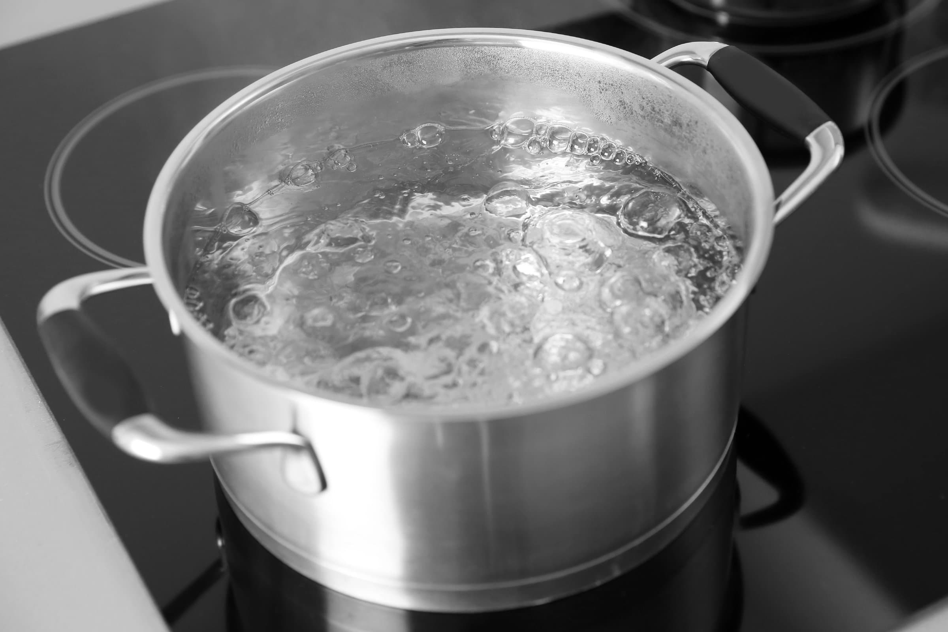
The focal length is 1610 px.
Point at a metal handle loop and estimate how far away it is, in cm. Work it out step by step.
Pixel: (122, 390)
Edge pixels: (40, 307), (321, 489)
Span in the image = √((321 − 40)² + (489 − 307)²) = 335 px
Real span ≈ 12.1 cm
Depth = focal length × real span / span in the image = 1610 × 12.1 / 335 = 58.2 cm
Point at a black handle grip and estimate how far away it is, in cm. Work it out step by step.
Pixel: (91, 369)
Edge pixels: (52, 315), (126, 418)
Span in the image = √((126 − 52)² + (418 − 315)²) = 127 px
Real span ≈ 4.6 cm
Depth = focal length × real span / span in the image = 1610 × 4.6 / 127 = 58.3 cm
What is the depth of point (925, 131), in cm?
84.3
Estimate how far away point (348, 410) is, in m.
0.544
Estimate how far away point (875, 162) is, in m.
0.822
